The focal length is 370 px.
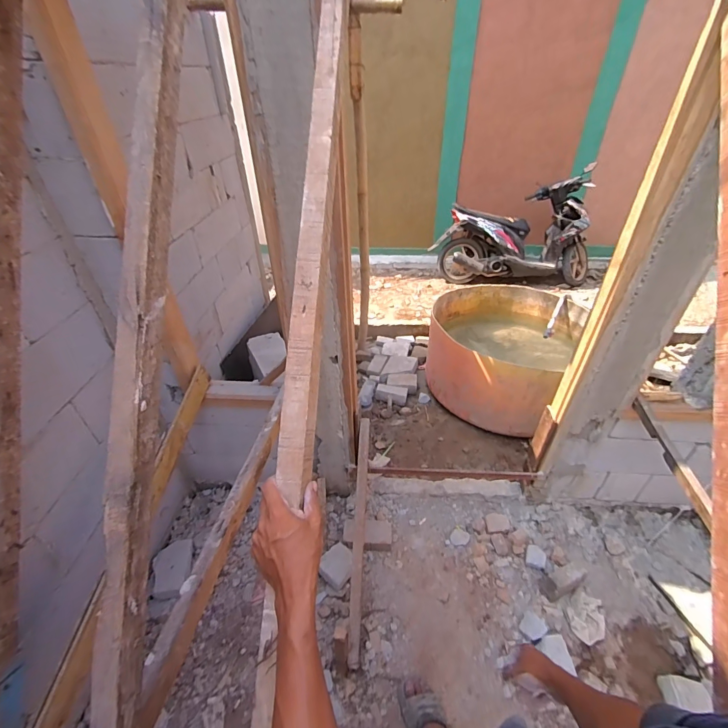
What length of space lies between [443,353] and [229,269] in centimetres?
140.8

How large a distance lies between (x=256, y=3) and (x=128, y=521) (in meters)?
0.990

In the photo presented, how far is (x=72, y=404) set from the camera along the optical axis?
1.150m

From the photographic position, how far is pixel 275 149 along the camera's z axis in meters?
0.920

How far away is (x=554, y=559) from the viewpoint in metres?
1.651

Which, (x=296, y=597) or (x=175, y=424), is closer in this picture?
(x=296, y=597)

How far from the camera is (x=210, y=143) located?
196.8cm

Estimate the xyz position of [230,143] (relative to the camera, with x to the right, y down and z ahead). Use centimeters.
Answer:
(-78.5, -129.7, 219.5)

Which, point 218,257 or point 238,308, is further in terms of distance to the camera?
point 238,308

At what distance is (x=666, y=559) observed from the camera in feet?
5.581

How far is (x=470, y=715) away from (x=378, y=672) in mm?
324

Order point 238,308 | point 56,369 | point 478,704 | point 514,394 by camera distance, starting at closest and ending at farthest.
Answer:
point 56,369 → point 478,704 → point 514,394 → point 238,308

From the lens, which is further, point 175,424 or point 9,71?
point 175,424

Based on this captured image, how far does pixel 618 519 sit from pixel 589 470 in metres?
0.396

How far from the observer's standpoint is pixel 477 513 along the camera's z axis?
1769mm

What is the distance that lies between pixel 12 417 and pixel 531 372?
75.50 inches

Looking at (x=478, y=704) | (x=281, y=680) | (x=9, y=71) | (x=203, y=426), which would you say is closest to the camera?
(x=281, y=680)

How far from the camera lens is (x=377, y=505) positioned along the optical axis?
5.933 ft

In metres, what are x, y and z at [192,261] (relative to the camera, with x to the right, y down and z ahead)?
(-0.827, -0.495, 1.792)

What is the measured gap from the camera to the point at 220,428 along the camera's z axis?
1.648 m

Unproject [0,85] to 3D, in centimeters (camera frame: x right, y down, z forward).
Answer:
(-68.1, -52.3, 69.8)

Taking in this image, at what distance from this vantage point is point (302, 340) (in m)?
0.548

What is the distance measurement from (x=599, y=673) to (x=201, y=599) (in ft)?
4.779
